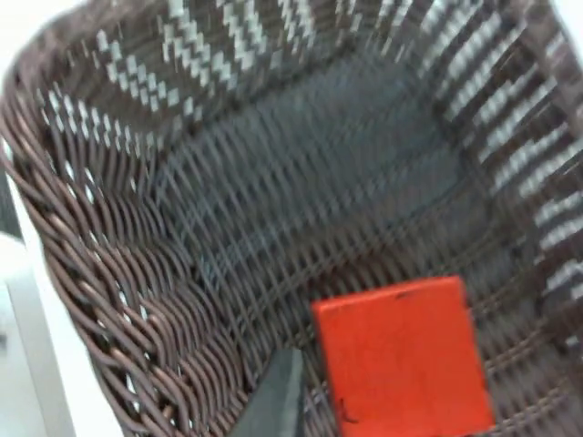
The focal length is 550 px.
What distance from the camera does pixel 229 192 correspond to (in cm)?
24.0

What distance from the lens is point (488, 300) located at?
0.24 meters

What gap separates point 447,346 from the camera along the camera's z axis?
0.18 metres

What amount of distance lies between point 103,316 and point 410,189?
0.14 meters

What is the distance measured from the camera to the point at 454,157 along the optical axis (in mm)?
242

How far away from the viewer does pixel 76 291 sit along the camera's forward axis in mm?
181

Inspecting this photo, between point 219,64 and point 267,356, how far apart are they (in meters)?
0.12

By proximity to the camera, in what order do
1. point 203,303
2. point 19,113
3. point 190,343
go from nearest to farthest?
point 19,113 → point 190,343 → point 203,303

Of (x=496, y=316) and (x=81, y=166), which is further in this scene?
(x=496, y=316)

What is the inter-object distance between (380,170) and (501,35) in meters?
0.07

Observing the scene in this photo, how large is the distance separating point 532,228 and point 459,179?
1.40 inches

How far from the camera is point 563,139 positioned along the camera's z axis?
0.657 feet

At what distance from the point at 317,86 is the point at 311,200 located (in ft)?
0.17

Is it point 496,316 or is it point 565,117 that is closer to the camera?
point 565,117

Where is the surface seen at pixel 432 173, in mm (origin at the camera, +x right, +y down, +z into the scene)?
(61, -26, 241)

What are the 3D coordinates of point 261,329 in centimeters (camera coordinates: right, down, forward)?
(-1.2, 4.0, 23.4)

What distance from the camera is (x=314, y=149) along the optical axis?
0.24 meters

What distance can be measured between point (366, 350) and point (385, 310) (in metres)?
0.01

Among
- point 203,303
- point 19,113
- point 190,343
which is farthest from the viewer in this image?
point 203,303

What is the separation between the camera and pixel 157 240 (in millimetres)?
229

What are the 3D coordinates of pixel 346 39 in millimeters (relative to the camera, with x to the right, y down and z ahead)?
(24, -84, 241)

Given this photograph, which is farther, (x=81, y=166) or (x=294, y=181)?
(x=294, y=181)

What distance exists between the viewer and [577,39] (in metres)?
0.26
